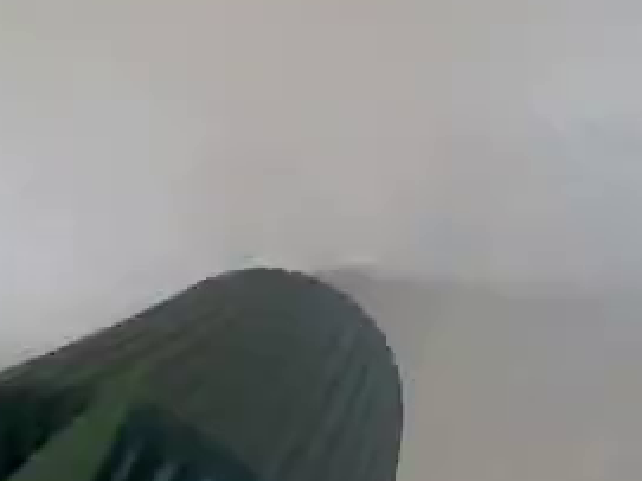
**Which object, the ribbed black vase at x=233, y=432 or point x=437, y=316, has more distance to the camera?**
Point x=437, y=316 is more distant.

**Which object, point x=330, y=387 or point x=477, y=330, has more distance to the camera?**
Point x=477, y=330 is more distant.

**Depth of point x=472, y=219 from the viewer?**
I'd say 0.326 m.

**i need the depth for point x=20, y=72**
It's about 0.345 m away.

